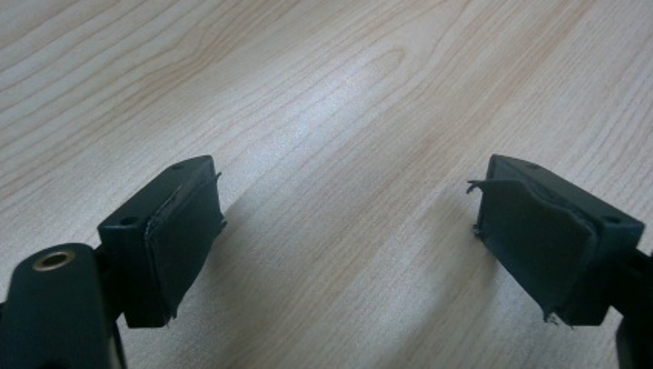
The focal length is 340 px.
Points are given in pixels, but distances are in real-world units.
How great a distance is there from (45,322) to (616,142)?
0.163 m

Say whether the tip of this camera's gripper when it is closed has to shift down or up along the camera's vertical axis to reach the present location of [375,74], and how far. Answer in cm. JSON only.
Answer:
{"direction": "up", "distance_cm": 3.8}

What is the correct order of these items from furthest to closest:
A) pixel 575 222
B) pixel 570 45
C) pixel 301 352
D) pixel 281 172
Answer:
pixel 570 45
pixel 281 172
pixel 301 352
pixel 575 222

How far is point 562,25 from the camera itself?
0.139m

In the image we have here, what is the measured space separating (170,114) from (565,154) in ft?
0.460

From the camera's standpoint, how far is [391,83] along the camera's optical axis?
4.96 inches

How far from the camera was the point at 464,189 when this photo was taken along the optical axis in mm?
110

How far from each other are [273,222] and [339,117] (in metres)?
0.044

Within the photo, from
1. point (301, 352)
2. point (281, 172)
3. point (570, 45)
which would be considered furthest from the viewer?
point (570, 45)

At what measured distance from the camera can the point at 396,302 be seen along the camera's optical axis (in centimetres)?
9.6

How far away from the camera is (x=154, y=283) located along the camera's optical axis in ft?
0.207

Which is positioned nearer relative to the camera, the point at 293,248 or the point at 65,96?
the point at 293,248

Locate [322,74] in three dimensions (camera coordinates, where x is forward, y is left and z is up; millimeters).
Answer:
(127, 2, 42)

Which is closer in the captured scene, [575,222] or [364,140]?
[575,222]

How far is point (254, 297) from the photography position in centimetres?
9.6

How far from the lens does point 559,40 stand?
0.135 meters

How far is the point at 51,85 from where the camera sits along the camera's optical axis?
125 millimetres

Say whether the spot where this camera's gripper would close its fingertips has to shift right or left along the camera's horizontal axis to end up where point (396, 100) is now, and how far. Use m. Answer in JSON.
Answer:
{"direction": "right", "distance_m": 0.021}

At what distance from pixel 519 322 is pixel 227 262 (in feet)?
0.283

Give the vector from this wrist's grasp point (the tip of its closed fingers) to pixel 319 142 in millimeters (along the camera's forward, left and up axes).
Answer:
(8, 7, 10)

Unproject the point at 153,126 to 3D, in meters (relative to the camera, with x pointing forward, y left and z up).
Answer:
(0.118, 0.062, 0.021)

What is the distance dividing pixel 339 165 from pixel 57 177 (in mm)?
94

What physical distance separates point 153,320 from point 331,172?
0.066 meters

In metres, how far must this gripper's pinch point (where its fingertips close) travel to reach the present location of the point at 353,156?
0.009

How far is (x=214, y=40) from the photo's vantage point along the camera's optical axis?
0.439 ft

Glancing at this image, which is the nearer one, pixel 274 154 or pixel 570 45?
pixel 274 154

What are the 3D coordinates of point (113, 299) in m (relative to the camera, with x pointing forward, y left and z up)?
(0.063, 0.040, -0.022)
